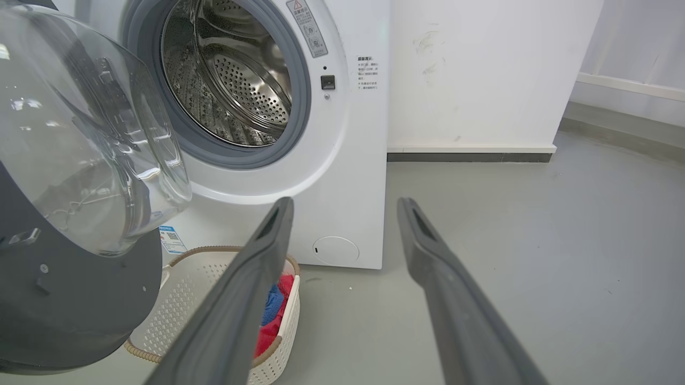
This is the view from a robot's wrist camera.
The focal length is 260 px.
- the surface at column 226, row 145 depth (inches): 23.2
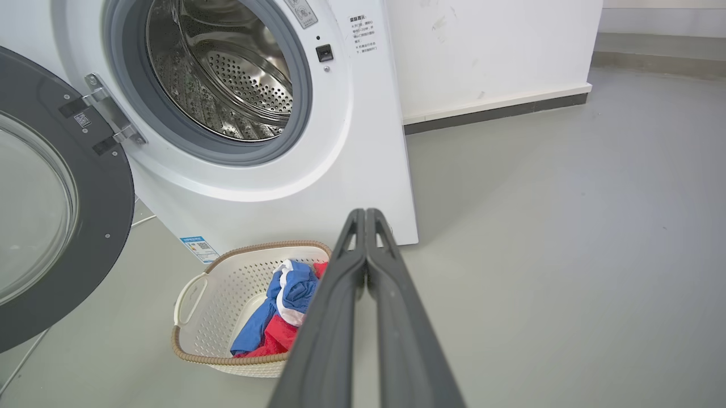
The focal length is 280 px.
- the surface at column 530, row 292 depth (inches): 22.4
